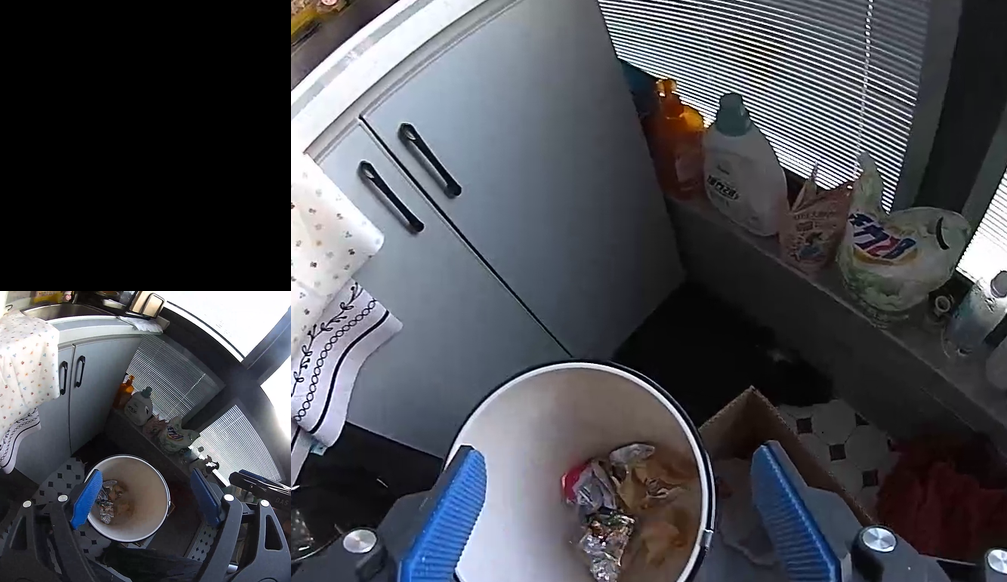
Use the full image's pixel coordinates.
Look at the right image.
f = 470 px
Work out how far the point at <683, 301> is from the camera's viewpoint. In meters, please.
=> 1.137
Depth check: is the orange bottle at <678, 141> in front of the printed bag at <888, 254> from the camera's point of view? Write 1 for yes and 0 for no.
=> 0
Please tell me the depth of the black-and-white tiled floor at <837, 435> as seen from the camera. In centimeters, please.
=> 94.1
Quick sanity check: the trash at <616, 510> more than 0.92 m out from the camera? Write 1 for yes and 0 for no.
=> 0
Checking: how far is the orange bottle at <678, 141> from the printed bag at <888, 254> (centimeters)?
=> 39.4
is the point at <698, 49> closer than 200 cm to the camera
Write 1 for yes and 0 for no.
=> 1
